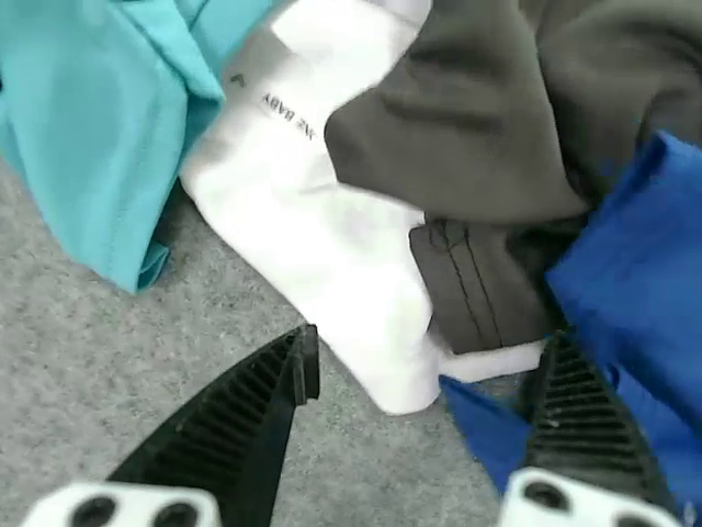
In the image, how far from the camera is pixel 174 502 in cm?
7.2

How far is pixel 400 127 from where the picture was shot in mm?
136

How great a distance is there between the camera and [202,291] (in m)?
0.188

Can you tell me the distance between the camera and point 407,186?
0.460 ft

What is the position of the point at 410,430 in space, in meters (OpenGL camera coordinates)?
(0.029, -0.069, -0.201)

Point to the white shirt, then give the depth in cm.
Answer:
(318, 219), 17.5 cm

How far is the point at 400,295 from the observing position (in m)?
0.176

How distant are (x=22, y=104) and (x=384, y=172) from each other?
0.354 feet

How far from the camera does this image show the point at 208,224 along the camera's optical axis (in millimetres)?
184

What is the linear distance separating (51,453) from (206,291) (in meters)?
0.091

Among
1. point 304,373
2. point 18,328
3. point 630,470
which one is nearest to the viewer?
point 630,470

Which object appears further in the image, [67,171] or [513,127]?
[67,171]

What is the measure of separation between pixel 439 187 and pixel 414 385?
8.2 cm

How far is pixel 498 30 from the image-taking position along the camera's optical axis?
0.122 metres

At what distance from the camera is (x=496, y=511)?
20.8 centimetres

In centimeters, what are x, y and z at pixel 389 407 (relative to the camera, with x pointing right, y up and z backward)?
(1.9, -5.6, -18.9)

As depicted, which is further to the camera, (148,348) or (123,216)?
(148,348)

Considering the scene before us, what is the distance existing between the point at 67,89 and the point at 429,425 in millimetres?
172
